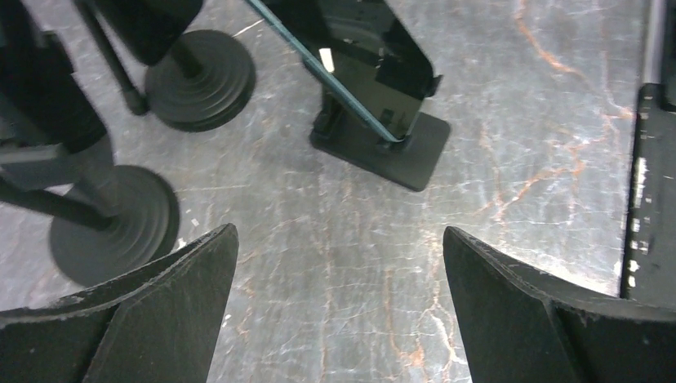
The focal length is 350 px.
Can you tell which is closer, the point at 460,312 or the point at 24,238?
the point at 460,312

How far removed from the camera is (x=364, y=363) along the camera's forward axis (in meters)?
0.266

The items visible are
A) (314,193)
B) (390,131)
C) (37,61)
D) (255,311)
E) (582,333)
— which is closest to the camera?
(582,333)

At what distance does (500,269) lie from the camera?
3.81 inches

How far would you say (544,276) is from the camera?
9.3cm

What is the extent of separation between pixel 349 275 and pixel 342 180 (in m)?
0.082

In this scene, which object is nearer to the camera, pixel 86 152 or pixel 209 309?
pixel 209 309

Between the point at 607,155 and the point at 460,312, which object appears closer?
the point at 460,312

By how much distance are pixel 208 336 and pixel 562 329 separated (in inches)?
4.08

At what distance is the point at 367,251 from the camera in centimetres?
29.3

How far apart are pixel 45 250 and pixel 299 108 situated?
0.264 meters

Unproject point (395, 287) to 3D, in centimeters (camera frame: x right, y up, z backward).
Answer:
(4.6, -7.7, -28.1)

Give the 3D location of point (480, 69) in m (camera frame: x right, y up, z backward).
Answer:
(0.137, 0.117, -0.336)

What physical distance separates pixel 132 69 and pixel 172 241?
200 millimetres

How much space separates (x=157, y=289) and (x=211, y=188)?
250 mm

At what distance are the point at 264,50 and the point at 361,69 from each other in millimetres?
183

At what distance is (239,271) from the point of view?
11.73 inches

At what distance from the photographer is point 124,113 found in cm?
36.0

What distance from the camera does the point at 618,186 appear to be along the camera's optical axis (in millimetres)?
289

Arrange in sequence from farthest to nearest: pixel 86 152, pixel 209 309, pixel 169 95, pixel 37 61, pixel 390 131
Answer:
pixel 169 95 > pixel 390 131 > pixel 86 152 > pixel 37 61 > pixel 209 309

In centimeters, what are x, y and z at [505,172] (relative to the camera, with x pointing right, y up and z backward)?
(14.5, 1.6, -30.2)

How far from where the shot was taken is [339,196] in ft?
1.017

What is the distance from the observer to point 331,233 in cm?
30.0
